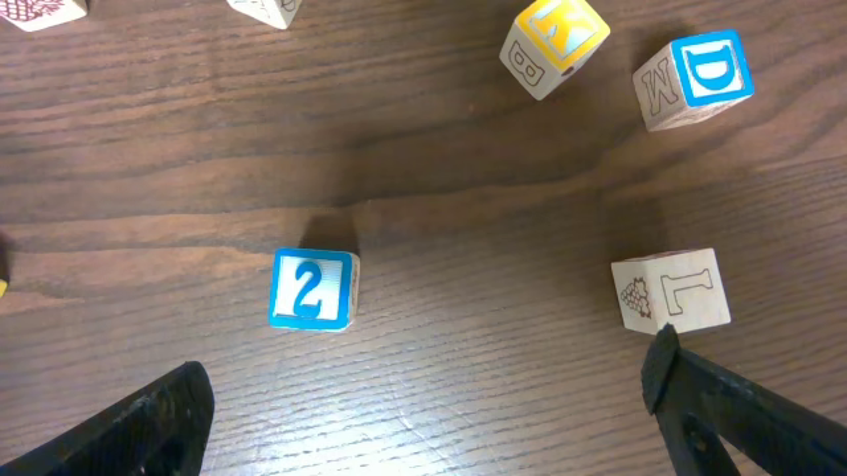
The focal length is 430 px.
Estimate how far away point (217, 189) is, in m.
0.195
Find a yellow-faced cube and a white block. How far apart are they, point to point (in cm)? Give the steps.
Yellow-faced cube: pixel (560, 31), depth: about 17.8 cm
White block: pixel (668, 284), depth: about 16.9 cm
Difference in the image plane: about 11.2 cm
Depth difference = 17.8 - 16.9 = 0.9 cm
Total distance = sqrt(difference in the image plane^2 + depth difference^2) = sqrt(11.2^2 + 0.9^2) = 11.2 cm
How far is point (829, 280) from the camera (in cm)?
20.4
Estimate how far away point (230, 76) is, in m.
0.201
